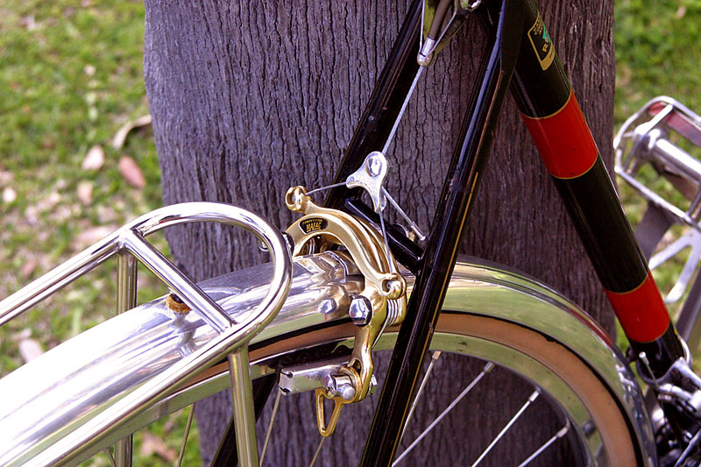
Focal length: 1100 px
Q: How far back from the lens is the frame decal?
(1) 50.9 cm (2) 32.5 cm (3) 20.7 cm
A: (1)
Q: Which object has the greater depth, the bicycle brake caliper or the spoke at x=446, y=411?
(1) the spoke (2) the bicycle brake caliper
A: (1)
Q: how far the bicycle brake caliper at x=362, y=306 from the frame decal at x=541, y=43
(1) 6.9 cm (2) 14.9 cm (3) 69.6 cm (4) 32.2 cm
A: (2)
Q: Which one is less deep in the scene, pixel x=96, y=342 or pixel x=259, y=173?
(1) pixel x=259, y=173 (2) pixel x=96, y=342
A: (2)
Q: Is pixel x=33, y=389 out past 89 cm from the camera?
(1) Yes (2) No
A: (2)
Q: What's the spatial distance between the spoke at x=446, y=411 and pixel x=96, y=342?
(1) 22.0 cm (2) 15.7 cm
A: (1)
